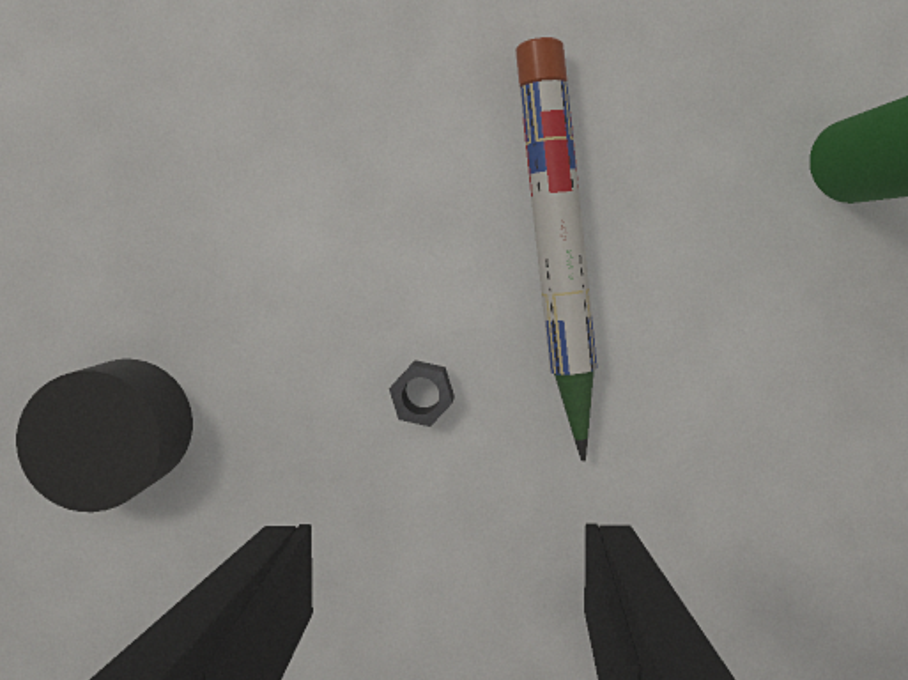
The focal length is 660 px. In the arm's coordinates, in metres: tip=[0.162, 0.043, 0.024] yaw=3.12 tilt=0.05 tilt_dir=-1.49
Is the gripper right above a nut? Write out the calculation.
Nut: pixel (409, 408)
Going straight down, the gripper lands at: (475, 416)
Offset right in the image ≈ -0.023 m
Offset up in the image ≈ 0.005 m
Image right, in the arm's axes = (cos(yaw), sin(yaw)) = (cos(3.12), sin(3.12)) = (-1.000, 0.022)
Image up, in the arm's axes = (-sin(yaw), cos(yaw)) = (-0.022, -1.000)
Move = offset right · image right + offset up · image up = -0.023 · (-1.000, 0.022) + 0.005 · (-0.022, -1.000) = (0.023, -0.006) m
Goal = tip + move = (0.162, 0.043) + (0.023, -0.006) = (0.185, 0.037) m
Distance to move = √(0.023² + (-0.006)²) = 0.024 m
Lined up (within 0.02 m)? 0.024 ≥ 0.02, so no
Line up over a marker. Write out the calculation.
Marker: pixel (558, 227)
Going straight down, the gripper lands at: (475, 416)
Offset right in the image ≈ 0.028 m
Offset up in the image ≈ 0.067 m
Image right, in the arm's axes = (cos(yaw), sin(yaw)) = (cos(3.12), sin(3.12)) = (-1.000, 0.022)
Image up, in the arm's axes = (-sin(yaw), cos(yaw)) = (-0.022, -1.000)
Move = offset right · image right + offset up · image up = 0.028 · (-1.000, 0.022) + 0.067 · (-0.022, -1.000) = (-0.029, -0.066) m
Goal = tip + move = (0.162, 0.043) + (-0.029, -0.066) = (0.133, -0.023) m
Distance to move = √((-0.029)² + (-0.066)²) = 0.072 m
Lined up already (within 0.02 m)? 0.072 ≥ 0.02, so no
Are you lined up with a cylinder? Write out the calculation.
Cylinder: pixel (103, 434)
Going straight down, the gripper lands at: (475, 416)
Offset right in the image ≈ -0.119 m
Offset up in the image ≈ -0.001 m
Image right, in the arm's axes = (cos(yaw), sin(yaw)) = (cos(3.12), sin(3.12)) = (-1.000, 0.022)
Image up, in the arm's axes = (-sin(yaw), cos(yaw)) = (-0.022, -1.000)
Move = offset right · image right + offset up · image up = -0.119 · (-1.000, 0.022) + (-0.001) · (-0.022, -1.000) = (0.119, -0.002) m
Goal = tip + move = (0.162, 0.043) + (0.119, -0.002) = (0.281, 0.041) m
Distance to move = √(0.119² + (-0.002)²) = 0.119 m
Lined up (within 0.02 m)? 0.119 ≥ 0.02, so no
